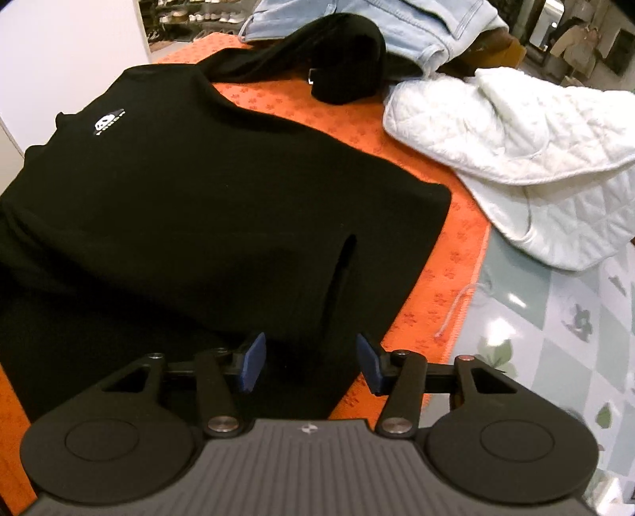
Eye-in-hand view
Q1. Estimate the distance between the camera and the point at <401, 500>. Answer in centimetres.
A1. 3.7 cm

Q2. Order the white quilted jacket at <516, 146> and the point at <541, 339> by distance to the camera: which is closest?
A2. the point at <541, 339>

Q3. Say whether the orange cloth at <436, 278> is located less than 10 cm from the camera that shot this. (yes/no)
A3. no

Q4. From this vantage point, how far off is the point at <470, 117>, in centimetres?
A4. 29.3 cm

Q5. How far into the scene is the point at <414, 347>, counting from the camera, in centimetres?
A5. 21.5 cm

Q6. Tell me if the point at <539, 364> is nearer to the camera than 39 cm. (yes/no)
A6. yes

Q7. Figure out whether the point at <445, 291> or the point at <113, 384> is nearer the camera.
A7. the point at <113, 384>

